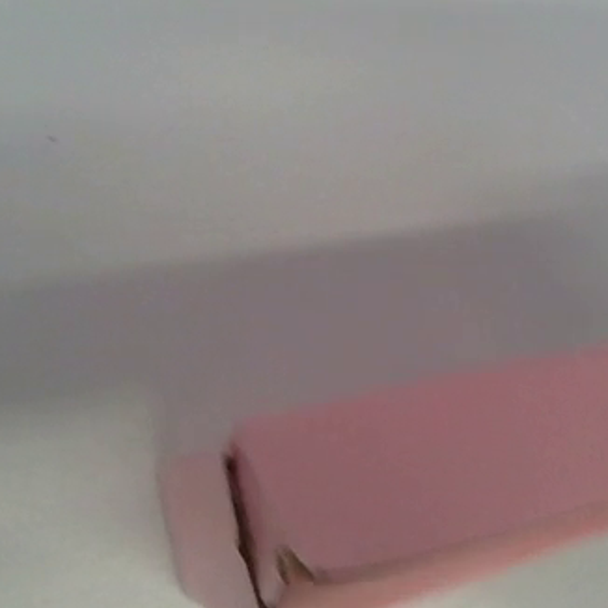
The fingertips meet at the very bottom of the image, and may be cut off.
Moving straight along its axis, the tool tip reaches the level of the pink box located at (338,510) after 5.0 centimetres.
